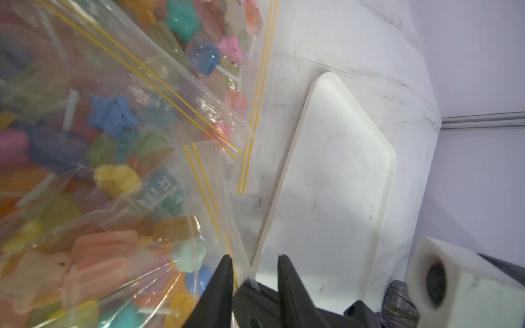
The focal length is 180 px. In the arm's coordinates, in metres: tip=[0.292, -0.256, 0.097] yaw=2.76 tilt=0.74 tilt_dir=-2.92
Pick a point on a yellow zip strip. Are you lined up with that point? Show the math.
Yellow zip strip: pixel (259, 112)
Spot straight below the gripper: (206, 220)
Gap right in the picture: about 0.054 m
Gap up in the picture: about 0.088 m
Picture right, in the arm's axes = (cos(yaw), sin(yaw)) = (cos(2.76), sin(2.76)) = (-0.928, 0.372)
Picture up, in the arm's axes = (-sin(yaw), cos(yaw)) = (-0.372, -0.928)
Move = gap right * picture right + gap up * picture up = 0.054 * (-0.928, 0.372) + 0.088 * (-0.372, -0.928) = (-0.083, -0.062) m
New position = tip + move = (0.292, -0.256) + (-0.083, -0.062) = (0.209, -0.318) m
Length of the move = sqrt((-0.083)^2 + (-0.062)^2) = 0.104 m
Lined up (within 0.02 m)? 0.104 >= 0.02, so no
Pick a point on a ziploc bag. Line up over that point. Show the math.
Ziploc bag: pixel (121, 268)
Spot straight below the gripper: (206, 220)
Gap right in the picture: about -0.056 m
Gap up in the picture: about -0.004 m
Picture right, in the arm's axes = (cos(yaw), sin(yaw)) = (cos(2.76), sin(2.76)) = (-0.928, 0.372)
Picture up, in the arm's axes = (-sin(yaw), cos(yaw)) = (-0.372, -0.928)
Move = gap right * picture right + gap up * picture up = -0.056 * (-0.928, 0.372) + (-0.004) * (-0.372, -0.928) = (0.053, -0.017) m
New position = tip + move = (0.292, -0.256) + (0.053, -0.017) = (0.345, -0.273) m
Length of the move = sqrt(0.053^2 + (-0.017)^2) = 0.056 m
Already lined up (within 0.02 m)? 0.056 >= 0.02, so no
